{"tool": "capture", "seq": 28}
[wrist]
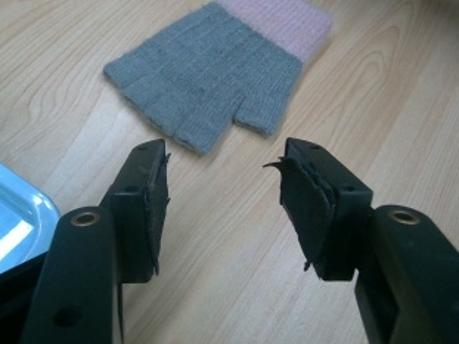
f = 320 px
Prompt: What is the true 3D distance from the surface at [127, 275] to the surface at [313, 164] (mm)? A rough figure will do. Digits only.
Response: 60

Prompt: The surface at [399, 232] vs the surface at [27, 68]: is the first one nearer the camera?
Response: Yep

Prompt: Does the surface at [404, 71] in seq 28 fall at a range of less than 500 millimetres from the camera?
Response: Yep

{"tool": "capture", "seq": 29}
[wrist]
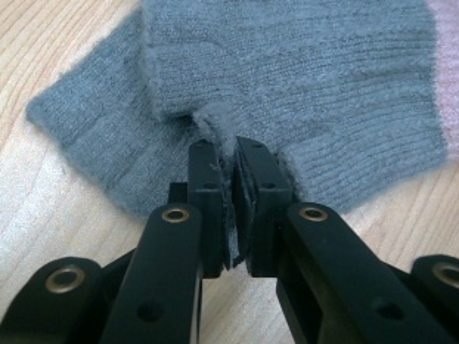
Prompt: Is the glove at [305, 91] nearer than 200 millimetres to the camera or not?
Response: Yep

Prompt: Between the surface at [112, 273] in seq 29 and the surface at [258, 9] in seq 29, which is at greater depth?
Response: surface at [258, 9] in seq 29

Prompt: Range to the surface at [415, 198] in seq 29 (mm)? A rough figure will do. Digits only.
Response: 131

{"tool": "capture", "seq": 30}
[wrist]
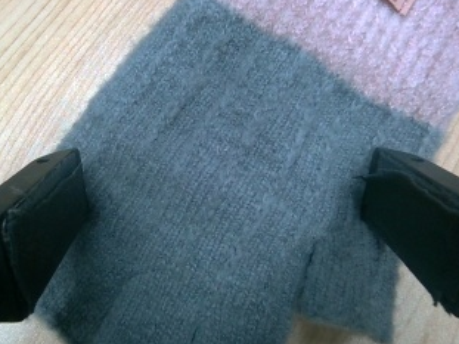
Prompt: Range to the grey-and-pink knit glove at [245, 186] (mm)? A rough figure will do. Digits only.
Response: 96

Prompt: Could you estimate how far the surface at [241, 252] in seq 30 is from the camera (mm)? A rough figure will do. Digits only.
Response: 90

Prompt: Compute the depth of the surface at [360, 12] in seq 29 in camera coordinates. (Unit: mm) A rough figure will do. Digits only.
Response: 135

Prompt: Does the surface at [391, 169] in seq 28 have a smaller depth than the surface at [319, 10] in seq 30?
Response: Nope

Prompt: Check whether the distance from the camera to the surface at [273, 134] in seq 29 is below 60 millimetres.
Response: Nope

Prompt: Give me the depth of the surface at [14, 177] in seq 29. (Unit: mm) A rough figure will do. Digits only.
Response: 108

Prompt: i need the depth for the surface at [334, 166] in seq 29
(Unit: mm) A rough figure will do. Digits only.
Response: 110

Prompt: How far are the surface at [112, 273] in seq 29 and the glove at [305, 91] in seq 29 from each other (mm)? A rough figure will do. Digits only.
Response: 94

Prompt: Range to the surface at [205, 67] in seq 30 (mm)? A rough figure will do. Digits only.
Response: 106

